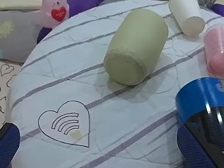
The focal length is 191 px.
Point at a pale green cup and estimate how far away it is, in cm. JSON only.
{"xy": [135, 47], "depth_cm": 23.1}
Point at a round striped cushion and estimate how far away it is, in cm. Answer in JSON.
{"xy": [101, 160], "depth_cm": 18.3}
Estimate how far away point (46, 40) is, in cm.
34.8
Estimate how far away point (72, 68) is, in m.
0.28
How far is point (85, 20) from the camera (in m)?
0.39
